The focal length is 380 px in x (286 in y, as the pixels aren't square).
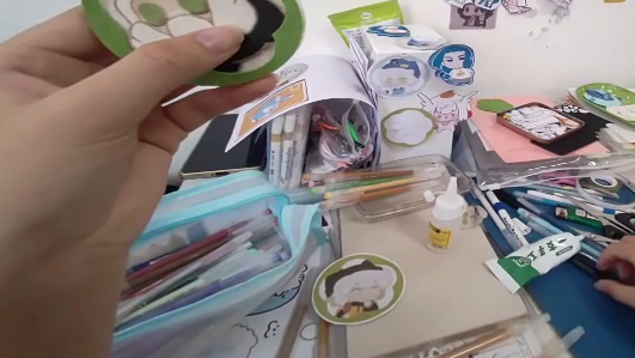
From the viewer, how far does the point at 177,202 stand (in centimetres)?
39.5

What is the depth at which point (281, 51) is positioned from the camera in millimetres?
154

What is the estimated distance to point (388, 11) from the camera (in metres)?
0.494

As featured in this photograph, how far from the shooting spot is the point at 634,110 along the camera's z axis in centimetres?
47.8

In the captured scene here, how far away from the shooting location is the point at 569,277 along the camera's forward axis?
1.171 ft

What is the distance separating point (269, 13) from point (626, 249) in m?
0.352

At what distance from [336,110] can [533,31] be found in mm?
382

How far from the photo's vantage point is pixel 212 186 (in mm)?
399

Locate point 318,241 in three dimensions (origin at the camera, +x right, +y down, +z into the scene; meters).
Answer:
(0.007, 0.075, 0.441)

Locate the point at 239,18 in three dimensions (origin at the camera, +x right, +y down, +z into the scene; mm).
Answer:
(-31, -76, 147)

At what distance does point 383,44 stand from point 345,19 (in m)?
0.144

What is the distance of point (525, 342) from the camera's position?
0.322m

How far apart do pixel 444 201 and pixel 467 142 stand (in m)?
0.176

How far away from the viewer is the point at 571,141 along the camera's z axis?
0.431 metres

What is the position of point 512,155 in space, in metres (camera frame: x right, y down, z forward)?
(0.215, -0.021, 0.425)

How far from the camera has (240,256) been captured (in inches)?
15.28
